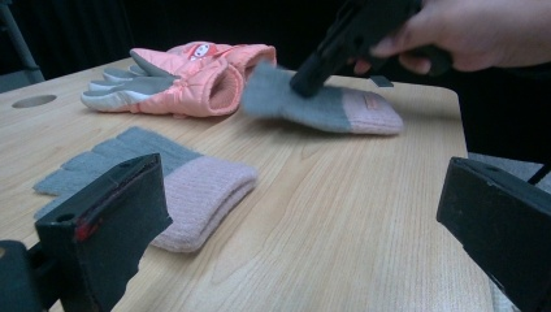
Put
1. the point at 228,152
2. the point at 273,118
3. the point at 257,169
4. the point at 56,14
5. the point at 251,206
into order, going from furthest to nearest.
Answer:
the point at 56,14 > the point at 273,118 > the point at 228,152 > the point at 257,169 > the point at 251,206

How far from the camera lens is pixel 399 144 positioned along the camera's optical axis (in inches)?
10.13

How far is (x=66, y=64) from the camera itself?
1.116m

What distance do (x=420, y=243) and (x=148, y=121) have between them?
0.286m

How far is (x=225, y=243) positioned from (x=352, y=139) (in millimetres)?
160

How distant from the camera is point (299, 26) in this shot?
63.0 centimetres

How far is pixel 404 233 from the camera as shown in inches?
6.61

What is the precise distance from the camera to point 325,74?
0.847 ft

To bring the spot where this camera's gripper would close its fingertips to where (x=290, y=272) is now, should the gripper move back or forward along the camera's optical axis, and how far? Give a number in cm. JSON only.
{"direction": "forward", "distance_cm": 3.6}

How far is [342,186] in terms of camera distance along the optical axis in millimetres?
208

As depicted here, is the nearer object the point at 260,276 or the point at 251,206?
the point at 260,276

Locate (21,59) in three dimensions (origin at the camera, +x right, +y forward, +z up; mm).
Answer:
(-1216, 1345, 464)

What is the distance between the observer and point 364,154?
0.806 ft

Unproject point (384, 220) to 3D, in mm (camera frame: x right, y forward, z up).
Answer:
(70, 178, -41)

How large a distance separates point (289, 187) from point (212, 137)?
110mm

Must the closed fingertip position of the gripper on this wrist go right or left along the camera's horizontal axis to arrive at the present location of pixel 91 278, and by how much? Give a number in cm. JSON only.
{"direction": "left", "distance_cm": 5.0}

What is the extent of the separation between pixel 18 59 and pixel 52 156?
1.572m

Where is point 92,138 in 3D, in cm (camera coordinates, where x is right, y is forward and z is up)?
(-18.5, 28.5, 1.7)

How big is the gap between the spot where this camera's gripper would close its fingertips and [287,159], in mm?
130

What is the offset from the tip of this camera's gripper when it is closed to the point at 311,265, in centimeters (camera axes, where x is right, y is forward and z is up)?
(0.9, 3.8, -5.3)

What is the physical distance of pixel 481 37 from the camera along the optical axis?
0.230m

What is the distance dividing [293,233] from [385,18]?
0.180 meters

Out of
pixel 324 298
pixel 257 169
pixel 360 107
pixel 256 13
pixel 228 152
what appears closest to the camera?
pixel 324 298

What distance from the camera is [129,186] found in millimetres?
74

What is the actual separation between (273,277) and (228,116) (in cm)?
21.2

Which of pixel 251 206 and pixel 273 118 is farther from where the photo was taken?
pixel 273 118

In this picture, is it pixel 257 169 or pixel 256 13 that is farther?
pixel 256 13
